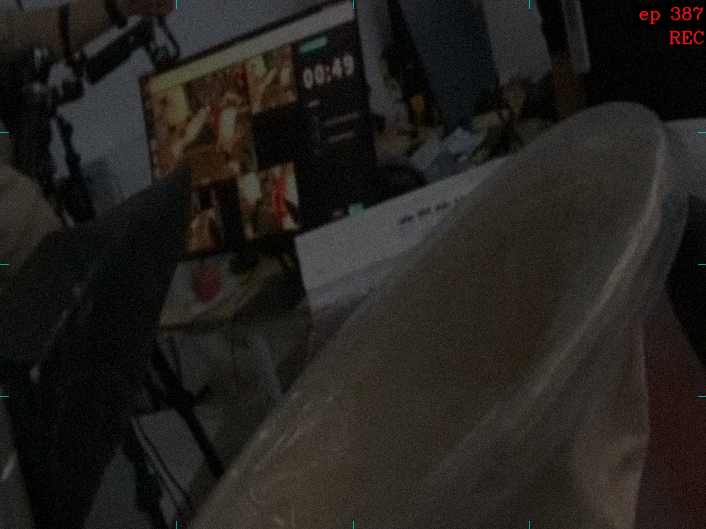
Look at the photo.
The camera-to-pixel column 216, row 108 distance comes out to 1.33 m.
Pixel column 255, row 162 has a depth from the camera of 1.31 m.
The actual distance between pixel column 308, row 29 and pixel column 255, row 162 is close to 0.25 m.
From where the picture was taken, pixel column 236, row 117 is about 1.31 m away.
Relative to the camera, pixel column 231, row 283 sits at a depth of 1.56 m.
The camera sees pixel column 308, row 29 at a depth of 1.20 m.
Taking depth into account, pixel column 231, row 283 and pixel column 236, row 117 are 0.38 m apart.
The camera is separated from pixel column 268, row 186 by 1.31 m.
